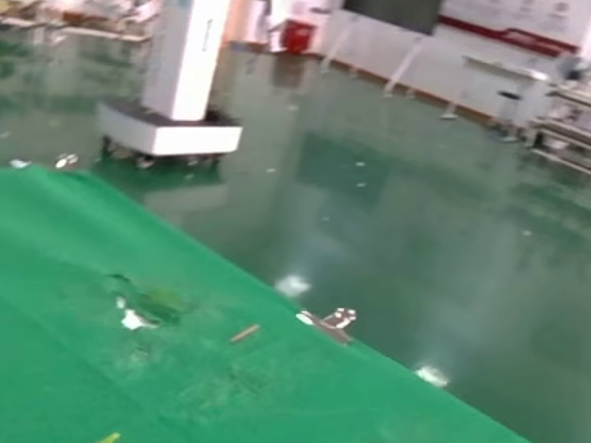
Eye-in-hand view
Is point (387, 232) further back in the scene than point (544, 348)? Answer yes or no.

yes

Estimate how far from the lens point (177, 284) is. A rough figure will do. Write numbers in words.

seventy-five centimetres

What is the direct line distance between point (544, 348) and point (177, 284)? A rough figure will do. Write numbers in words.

two hundred three centimetres

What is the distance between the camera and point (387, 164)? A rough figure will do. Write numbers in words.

four hundred twenty-nine centimetres

